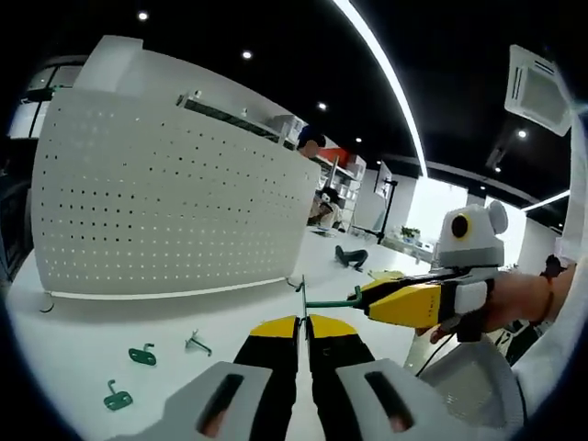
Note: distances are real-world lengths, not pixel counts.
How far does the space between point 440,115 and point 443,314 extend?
3.625m

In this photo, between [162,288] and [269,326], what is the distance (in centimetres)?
35.7

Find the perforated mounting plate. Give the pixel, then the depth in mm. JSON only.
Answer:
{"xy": [165, 211], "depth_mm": 291}

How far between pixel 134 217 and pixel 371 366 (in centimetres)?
37.0

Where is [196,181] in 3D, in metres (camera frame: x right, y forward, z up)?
(-0.190, 0.320, 0.081)

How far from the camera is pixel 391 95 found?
2322mm

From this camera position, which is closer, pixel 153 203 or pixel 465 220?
pixel 465 220

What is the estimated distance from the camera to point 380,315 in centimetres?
9.7

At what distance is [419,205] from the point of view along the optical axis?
4.843m

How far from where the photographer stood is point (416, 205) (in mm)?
4896

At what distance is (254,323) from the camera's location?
0.352 meters

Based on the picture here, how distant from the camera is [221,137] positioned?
0.326 meters

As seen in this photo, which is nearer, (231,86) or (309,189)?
(309,189)

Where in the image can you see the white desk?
[110, 322]

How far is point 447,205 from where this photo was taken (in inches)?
167.86

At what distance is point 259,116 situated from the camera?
2877 millimetres

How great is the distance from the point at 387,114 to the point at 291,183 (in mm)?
3579

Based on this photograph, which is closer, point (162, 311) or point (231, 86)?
point (162, 311)

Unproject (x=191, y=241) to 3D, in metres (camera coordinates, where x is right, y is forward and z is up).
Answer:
(-0.213, 0.346, -0.032)
